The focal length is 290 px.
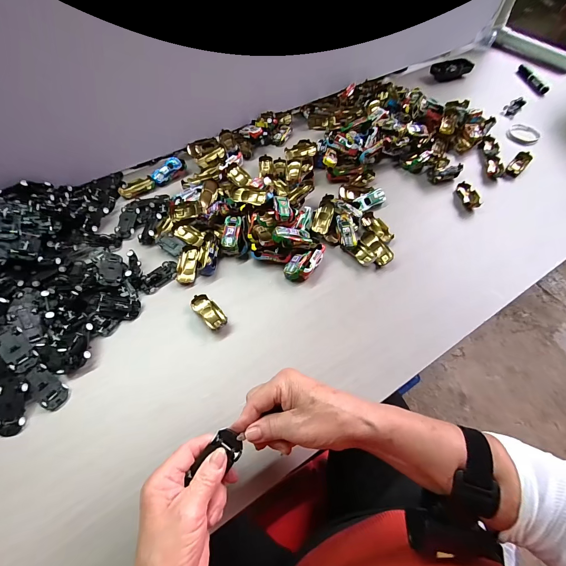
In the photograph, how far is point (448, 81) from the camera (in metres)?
0.766

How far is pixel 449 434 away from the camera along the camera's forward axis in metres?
0.254

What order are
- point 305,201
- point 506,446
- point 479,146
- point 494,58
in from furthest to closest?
point 494,58 → point 479,146 → point 305,201 → point 506,446

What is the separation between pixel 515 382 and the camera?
1060 millimetres

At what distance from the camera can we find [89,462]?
0.333 meters

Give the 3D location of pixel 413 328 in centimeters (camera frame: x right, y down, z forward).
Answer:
(18.7, 6.5, 41.9)

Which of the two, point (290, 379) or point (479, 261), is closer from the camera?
point (290, 379)

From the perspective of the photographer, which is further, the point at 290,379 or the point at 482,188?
the point at 482,188

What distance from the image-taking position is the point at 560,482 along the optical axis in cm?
23.8

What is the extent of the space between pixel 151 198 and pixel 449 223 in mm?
533

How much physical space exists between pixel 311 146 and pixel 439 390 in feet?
3.154

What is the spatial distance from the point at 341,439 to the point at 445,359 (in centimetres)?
103.7

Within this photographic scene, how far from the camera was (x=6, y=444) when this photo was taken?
0.338 m

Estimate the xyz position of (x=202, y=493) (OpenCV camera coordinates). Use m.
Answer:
(-0.067, 0.175, 0.243)

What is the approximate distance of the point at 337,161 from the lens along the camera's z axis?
0.584 metres

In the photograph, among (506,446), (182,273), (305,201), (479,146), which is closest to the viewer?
(506,446)

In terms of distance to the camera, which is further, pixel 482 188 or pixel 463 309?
pixel 482 188

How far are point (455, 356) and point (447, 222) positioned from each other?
80.8 centimetres

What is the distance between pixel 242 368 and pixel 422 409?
0.899 meters

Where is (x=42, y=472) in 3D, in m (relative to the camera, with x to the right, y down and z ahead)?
(-0.269, 0.212, 0.327)

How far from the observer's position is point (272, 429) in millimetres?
269

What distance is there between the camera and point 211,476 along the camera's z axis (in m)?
0.257

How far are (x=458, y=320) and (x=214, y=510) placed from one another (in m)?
0.382
